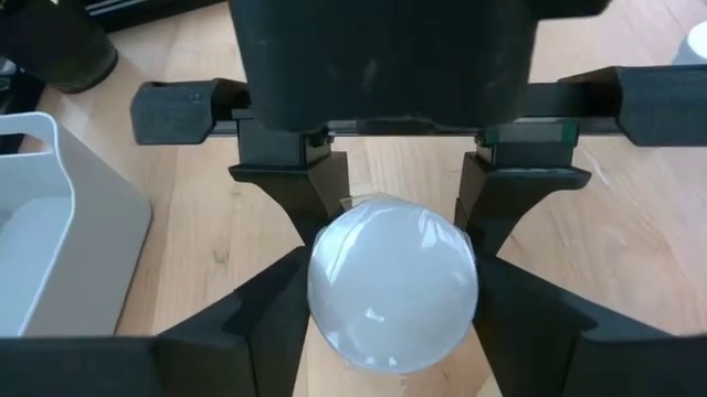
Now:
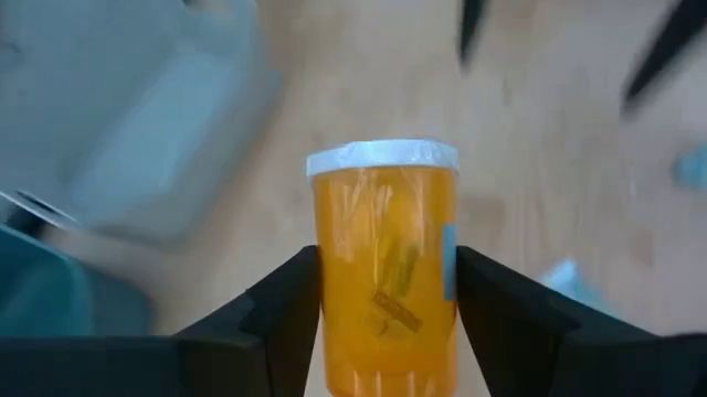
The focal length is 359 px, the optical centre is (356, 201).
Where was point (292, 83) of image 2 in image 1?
[165, 200]
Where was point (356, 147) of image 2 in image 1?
moved
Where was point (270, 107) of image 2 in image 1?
[145, 240]
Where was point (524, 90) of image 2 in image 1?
hidden
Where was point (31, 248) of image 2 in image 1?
out of view
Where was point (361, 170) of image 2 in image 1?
moved
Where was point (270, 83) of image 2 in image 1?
[131, 213]
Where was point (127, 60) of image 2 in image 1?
out of view
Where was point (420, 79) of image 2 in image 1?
hidden
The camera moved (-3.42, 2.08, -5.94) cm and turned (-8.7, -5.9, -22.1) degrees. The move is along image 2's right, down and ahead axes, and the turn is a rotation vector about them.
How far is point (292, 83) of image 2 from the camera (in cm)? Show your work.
Match in image 1: (165, 200)
Lens distortion: small
Without the rotation = (165, 200) rotated by (8.7, 5.9, 22.1) degrees = (229, 84)
Parallax in x = 229 - 292 = -63 px
Pixels from centre = 229 - 356 = -127 px
Depth = (focal length · move right - pixels from centre · move ahead) / parallax = (359 · (-3.42) - (-127) · (-5.94)) / (-63) = (-1227.78 - 754.38) / (-63) = -1982.16 / (-63) = 31.5 cm
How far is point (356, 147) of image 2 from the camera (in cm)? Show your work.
Match in image 1: it moved, so can't triangulate
Depth ≈ 8.6 cm
